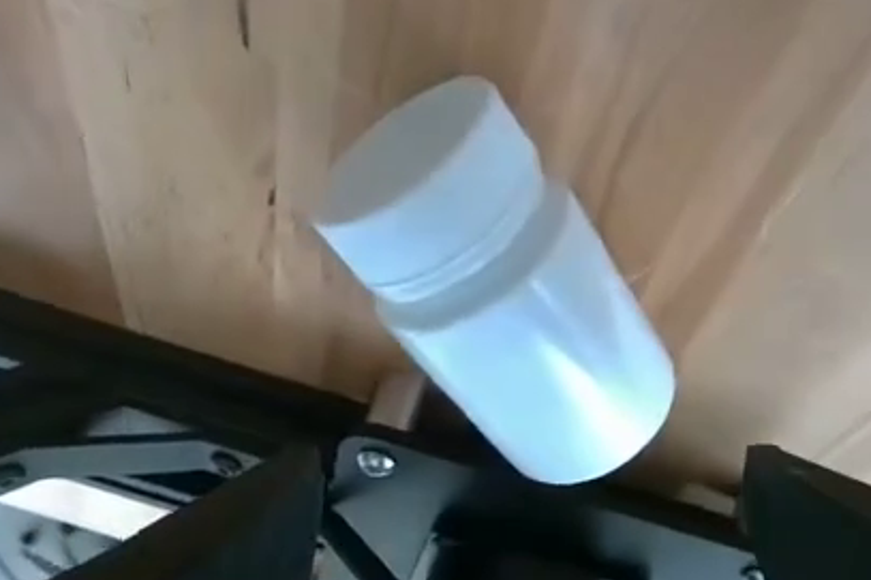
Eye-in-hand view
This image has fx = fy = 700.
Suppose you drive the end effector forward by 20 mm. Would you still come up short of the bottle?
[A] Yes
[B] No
B

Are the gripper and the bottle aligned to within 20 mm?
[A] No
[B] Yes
A

